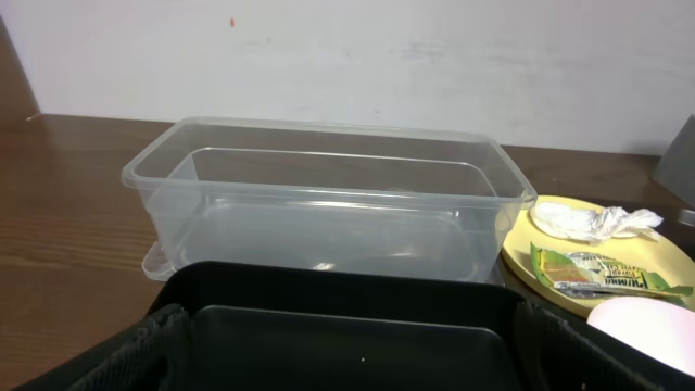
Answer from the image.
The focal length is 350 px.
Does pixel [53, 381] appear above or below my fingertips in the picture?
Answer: Pixel [53, 381] appears below the fingertips in the picture.
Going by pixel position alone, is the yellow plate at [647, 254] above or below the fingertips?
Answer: The yellow plate at [647, 254] appears above the fingertips in the picture.
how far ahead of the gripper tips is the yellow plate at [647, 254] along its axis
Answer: Along the gripper's pointing direction, the yellow plate lies ahead of the fingertips by 23.3 centimeters.
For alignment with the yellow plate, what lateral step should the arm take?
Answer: The arm's lateral step to align the jaws with the yellow plate is 31.4 centimeters to the right.
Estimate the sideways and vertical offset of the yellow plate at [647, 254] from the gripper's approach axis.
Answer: The alignment correction needed for the yellow plate at [647, 254] in gripper coordinates is 31.4 centimeters to the right and 14.5 centimeters down.
